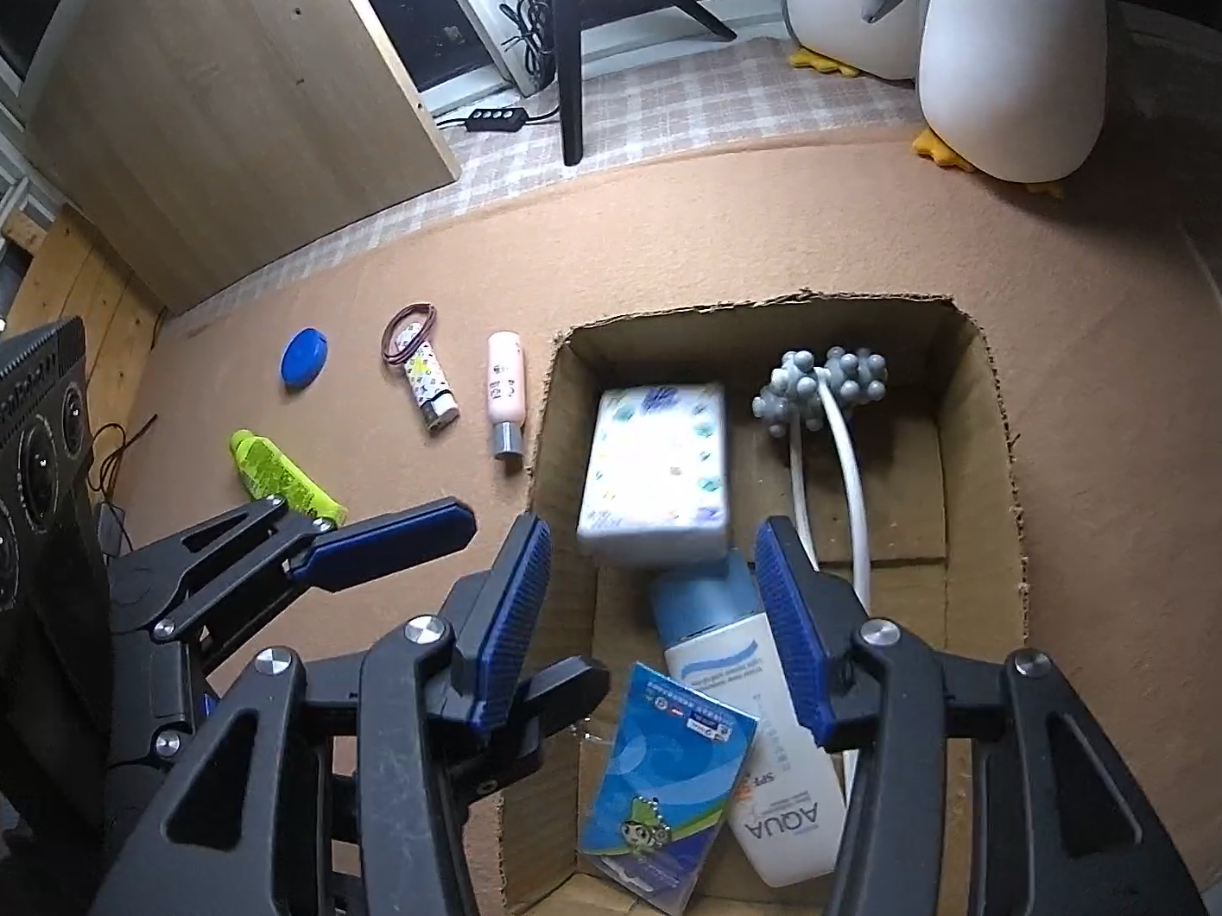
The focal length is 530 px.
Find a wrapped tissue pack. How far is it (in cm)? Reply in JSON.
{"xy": [656, 472], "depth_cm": 20.8}
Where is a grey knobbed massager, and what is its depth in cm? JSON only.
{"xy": [820, 388], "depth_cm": 18.7}
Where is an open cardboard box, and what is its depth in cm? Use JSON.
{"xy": [989, 416], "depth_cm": 16.0}
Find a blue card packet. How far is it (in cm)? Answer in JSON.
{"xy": [666, 786], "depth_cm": 16.2}
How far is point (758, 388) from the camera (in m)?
0.232
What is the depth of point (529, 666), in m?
0.175
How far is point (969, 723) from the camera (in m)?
0.060
